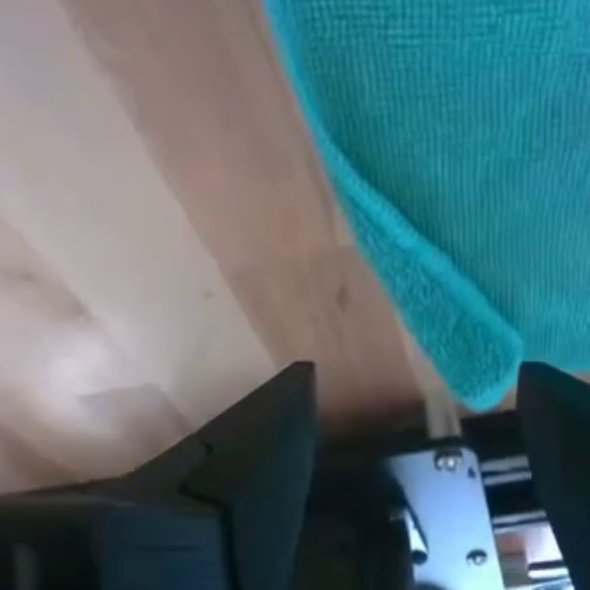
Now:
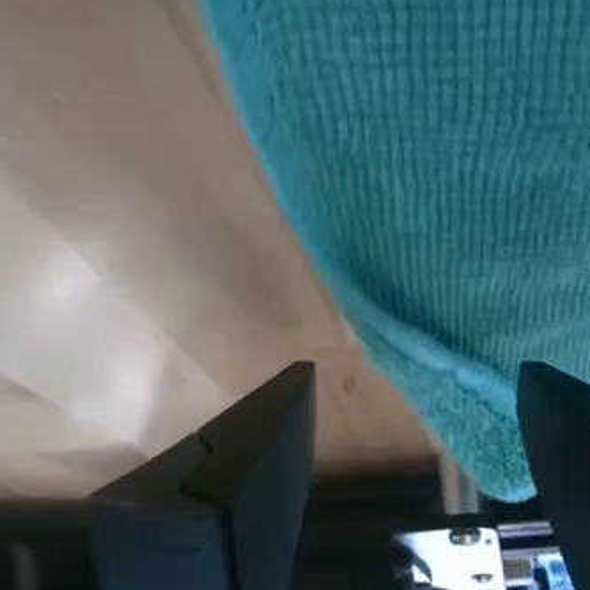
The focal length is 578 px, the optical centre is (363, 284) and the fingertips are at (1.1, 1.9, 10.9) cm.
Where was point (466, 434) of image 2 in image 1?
[437, 329]
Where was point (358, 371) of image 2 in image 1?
[351, 278]
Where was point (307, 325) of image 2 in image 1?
[308, 222]
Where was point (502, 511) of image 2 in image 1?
[483, 438]
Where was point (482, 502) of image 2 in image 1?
[462, 421]
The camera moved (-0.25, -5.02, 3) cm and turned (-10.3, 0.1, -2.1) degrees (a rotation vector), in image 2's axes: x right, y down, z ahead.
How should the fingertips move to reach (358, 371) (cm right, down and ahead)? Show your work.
Match in image 1: (351, 278)
Lens distortion: small
With the camera's turn undone = (351, 278) rotated by (10.3, -0.1, 2.1) degrees = (352, 172)
Parallax in y = 172 - 371 = -199 px
Pixels from centre = 172 - 284 = -112 px
Depth = (focal length * move down - pixels from centre * move ahead) / parallax = (578 * (-5.02) - (-112) * 3) / (-199) = (-2901.56 - (-336)) / (-199) = -2565.56 / (-199) = 12.9 cm
Right of the camera = (x - centre x) * depth / focal length = (358 - 363) * 12.9 / 578 = -0.1 cm
Down from the camera = (y - centre y) * depth / focal length = (371 - 284) * 12.9 / 578 = 1.9 cm
From the fingertips = (right, down, depth) - fingertips = (-0.1, 1.9, 12.9) - (1.1, 1.9, 10.9) = (-1.2, 0.0, 2.0) cm
Would closing now pinch that exact spot? no
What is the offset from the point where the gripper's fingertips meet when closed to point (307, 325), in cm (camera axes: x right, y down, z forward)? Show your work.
Match in image 1: (308, 222)
Lens distortion: small
With the camera's turn undone = (308, 222) rotated by (10.3, -0.1, 2.1) degrees = (309, 112)
Parallax in y = 112 - 325 = -213 px
Pixels from centre = 112 - 284 = -172 px
Depth = (focal length * move down - pixels from centre * move ahead) / parallax = (578 * (-5.02) - (-172) * 3) / (-213) = (-2901.56 - (-516)) / (-213) = -2385.56 / (-213) = 11.2 cm
Right of the camera = (x - centre x) * depth / focal length = (307 - 363) * 11.2 / 578 = -1.1 cm
Down from the camera = (y - centre y) * depth / focal length = (325 - 284) * 11.2 / 578 = 0.8 cm
From the fingertips = (right, down, depth) - fingertips = (-1.1, 0.8, 11.2) - (1.1, 1.9, 10.9) = (-2.2, -1.1, 0.3) cm
Would closing now pinch that exact spot? maybe
